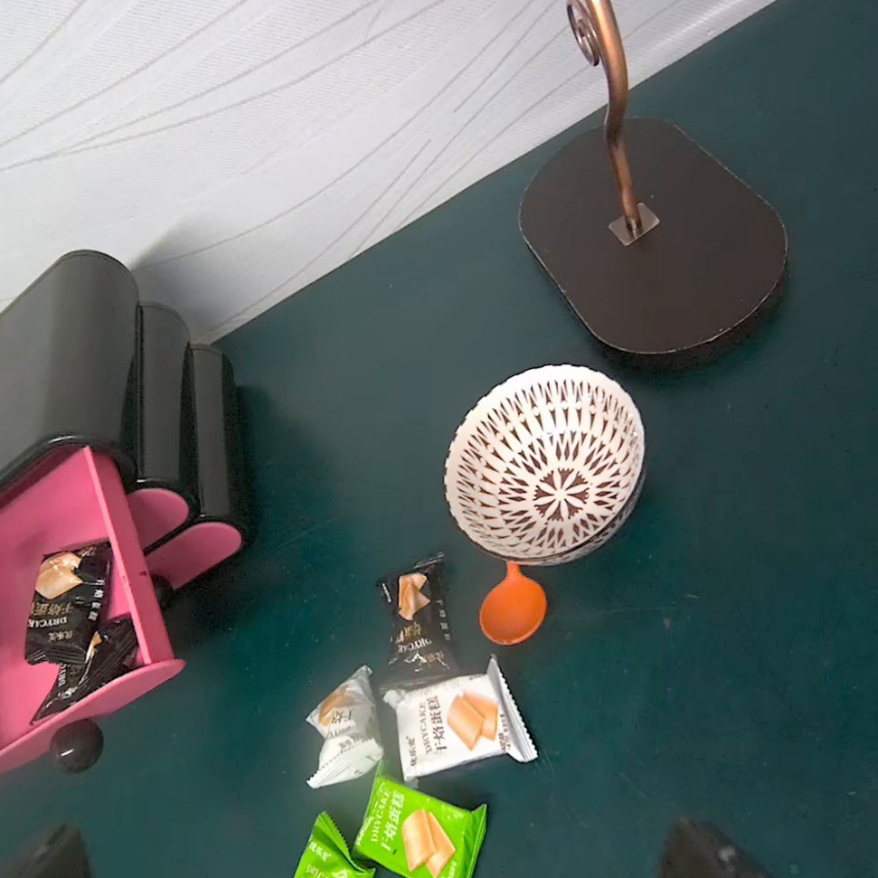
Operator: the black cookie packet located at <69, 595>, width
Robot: ~49 mm
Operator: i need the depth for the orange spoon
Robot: ~371 mm
